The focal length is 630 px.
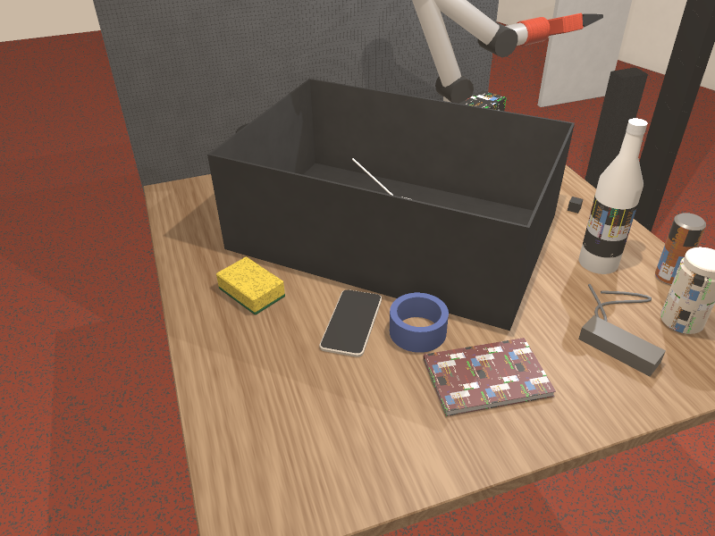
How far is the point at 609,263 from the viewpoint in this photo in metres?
1.207

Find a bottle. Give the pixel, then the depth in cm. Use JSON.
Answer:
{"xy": [614, 205], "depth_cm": 112.8}

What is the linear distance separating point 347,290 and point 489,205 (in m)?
0.433

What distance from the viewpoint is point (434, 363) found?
1028mm

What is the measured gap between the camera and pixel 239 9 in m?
1.495

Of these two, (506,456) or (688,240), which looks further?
(688,240)

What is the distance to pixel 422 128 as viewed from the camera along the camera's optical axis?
1.395 meters

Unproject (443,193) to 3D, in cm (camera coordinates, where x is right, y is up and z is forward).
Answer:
(20.1, 17.4, 145.8)

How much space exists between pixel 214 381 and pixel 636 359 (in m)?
0.686

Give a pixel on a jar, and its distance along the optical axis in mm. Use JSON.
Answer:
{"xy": [691, 292], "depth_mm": 1034}

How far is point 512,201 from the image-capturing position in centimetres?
140.5

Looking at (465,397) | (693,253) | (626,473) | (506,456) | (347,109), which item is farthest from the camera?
(626,473)

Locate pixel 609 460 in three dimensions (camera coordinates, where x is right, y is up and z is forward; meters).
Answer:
(0.742, -0.566, 1.843)

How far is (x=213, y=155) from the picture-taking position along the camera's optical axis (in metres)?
1.164

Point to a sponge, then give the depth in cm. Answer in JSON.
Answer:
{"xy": [250, 285], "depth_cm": 115.2}

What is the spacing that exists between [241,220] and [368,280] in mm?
280

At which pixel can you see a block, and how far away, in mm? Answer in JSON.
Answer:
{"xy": [622, 345], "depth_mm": 1032}

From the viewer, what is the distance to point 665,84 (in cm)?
225.8

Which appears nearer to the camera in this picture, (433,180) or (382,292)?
(382,292)

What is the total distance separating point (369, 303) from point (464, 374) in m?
0.234

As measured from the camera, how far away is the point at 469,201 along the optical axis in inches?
56.28
